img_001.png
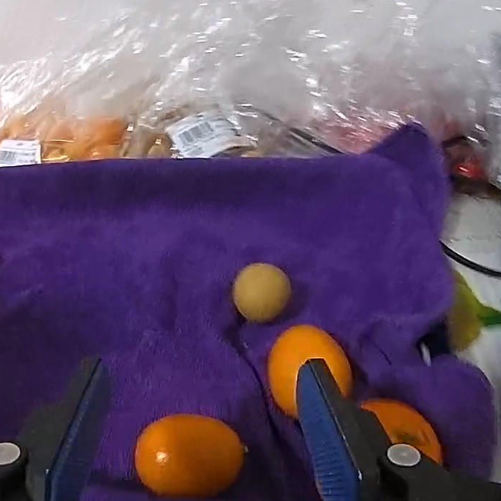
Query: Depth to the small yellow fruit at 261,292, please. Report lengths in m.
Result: about 0.198 metres
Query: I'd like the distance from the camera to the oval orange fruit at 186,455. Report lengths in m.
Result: about 0.134 metres
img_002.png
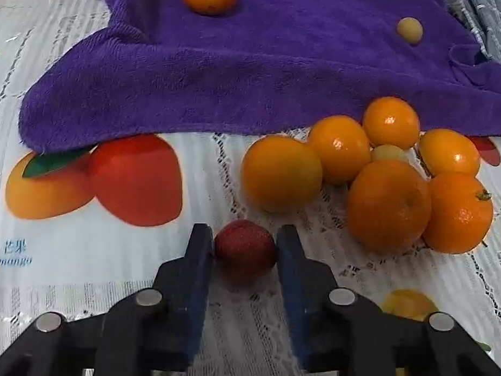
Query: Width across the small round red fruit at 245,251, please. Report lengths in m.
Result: about 0.022 metres
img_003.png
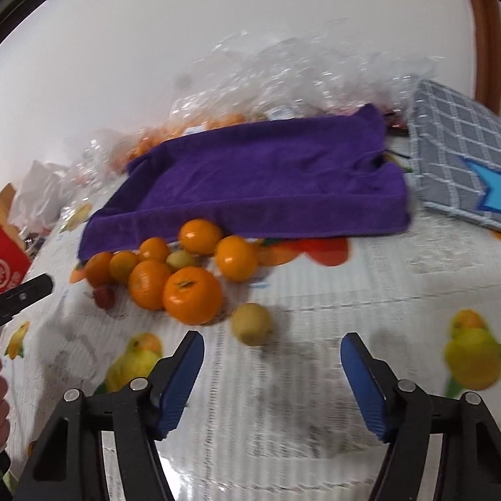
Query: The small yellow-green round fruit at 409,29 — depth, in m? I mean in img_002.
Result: about 0.272 metres
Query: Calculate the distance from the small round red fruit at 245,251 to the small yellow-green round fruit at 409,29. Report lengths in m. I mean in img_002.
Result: about 0.268 metres
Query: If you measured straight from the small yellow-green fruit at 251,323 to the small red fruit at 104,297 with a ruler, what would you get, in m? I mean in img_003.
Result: about 0.150 metres
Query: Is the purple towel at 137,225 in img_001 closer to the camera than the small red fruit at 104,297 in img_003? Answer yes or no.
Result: no
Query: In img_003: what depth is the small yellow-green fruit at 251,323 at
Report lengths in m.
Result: about 0.149 metres
